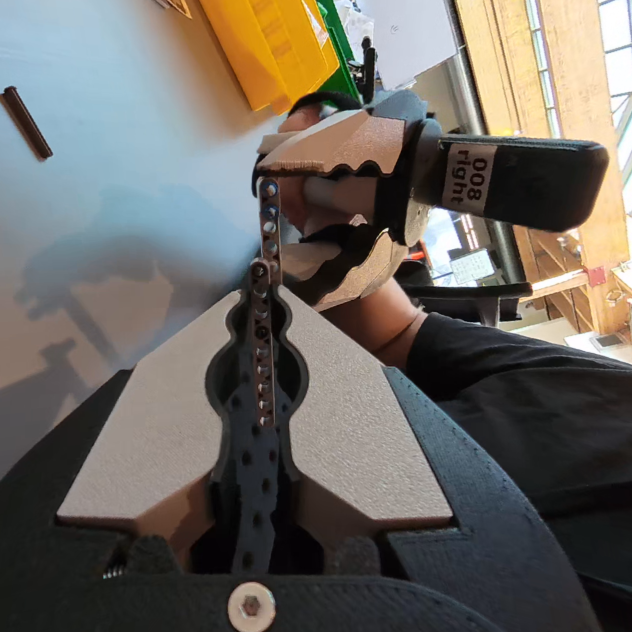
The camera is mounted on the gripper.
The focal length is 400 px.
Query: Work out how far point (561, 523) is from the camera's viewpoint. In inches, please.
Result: Approximately 11.8 in.
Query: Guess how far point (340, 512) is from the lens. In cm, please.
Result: Approximately 6.6 cm.
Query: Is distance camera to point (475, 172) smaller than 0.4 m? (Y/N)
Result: Y
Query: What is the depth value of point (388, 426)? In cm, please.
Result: 8.2 cm or so.
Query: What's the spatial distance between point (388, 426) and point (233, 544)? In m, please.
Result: Somewhere around 0.147 m.
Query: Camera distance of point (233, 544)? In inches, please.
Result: 7.3 in from the camera.
